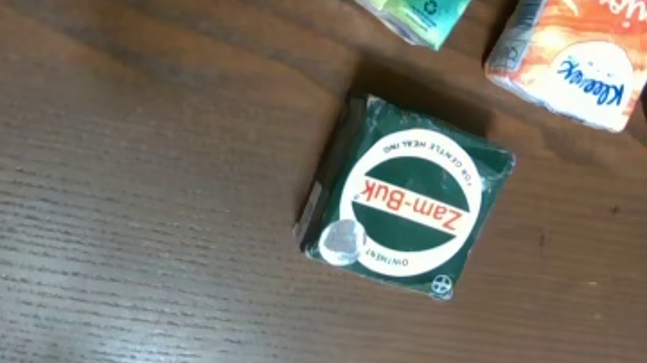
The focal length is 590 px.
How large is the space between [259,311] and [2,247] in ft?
0.32

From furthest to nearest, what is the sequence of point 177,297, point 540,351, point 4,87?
point 540,351 → point 177,297 → point 4,87

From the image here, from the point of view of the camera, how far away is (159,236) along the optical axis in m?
0.21

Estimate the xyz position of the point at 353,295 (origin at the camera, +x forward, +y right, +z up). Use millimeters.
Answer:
(242, 12, -47)

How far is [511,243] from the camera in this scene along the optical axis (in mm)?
258

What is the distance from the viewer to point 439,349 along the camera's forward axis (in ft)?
0.85

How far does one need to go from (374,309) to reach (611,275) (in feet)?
0.39

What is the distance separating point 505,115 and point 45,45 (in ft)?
0.58

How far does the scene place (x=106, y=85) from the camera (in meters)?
0.20

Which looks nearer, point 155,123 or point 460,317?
point 155,123

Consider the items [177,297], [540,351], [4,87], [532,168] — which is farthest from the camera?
[540,351]

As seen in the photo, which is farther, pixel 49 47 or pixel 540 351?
pixel 540 351

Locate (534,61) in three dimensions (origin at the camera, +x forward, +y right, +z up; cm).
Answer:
(21.1, 7.5, 4.2)

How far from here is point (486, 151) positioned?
0.708 ft

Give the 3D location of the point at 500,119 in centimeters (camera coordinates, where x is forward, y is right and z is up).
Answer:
(24.3, 7.2, 2.5)

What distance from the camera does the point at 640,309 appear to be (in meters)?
0.29

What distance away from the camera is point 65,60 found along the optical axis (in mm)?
194

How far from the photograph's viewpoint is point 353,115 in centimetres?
21.2

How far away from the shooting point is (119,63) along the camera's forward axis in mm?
199

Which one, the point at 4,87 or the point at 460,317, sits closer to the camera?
the point at 4,87

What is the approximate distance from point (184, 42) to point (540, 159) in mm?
154

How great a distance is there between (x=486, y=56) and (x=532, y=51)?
2.8 centimetres

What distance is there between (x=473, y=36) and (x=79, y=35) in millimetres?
146
